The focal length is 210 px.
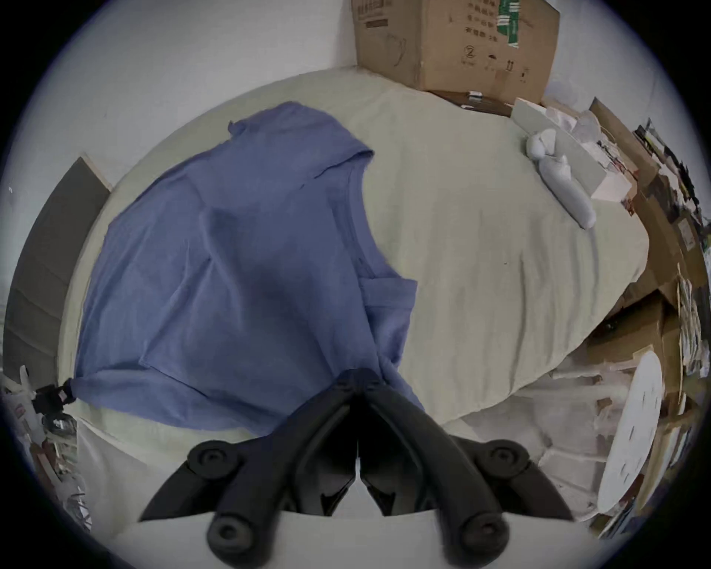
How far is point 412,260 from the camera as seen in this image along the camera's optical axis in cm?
16.0

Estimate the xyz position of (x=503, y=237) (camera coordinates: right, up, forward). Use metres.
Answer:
(0.140, 0.045, 0.164)

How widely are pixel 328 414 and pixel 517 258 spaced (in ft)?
0.64

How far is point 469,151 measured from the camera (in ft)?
0.73

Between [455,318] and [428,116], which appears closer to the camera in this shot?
[455,318]

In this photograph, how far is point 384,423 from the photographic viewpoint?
0.07 metres

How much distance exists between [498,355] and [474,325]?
3.0 cm

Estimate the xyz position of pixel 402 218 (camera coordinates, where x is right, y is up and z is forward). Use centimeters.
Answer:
(4.2, 6.0, 17.9)

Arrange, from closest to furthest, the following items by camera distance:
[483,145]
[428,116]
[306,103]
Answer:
[483,145], [428,116], [306,103]

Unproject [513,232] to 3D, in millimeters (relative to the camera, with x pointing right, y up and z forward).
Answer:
(156, 52, 165)

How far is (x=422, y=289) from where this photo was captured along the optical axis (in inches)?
5.91

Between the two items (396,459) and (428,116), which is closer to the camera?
(396,459)

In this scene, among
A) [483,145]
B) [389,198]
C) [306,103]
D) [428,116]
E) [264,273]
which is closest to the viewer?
[264,273]

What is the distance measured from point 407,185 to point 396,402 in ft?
0.64

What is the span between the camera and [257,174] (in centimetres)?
22.2

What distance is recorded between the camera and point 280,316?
146 millimetres

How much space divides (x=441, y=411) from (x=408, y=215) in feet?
0.53

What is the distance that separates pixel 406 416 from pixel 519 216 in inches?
8.98

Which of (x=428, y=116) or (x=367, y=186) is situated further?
(x=428, y=116)

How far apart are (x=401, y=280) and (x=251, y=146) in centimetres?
30.3

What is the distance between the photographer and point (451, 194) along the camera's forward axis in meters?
0.19

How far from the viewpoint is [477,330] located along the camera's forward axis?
5.29 inches

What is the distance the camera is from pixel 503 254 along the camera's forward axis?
15.7cm
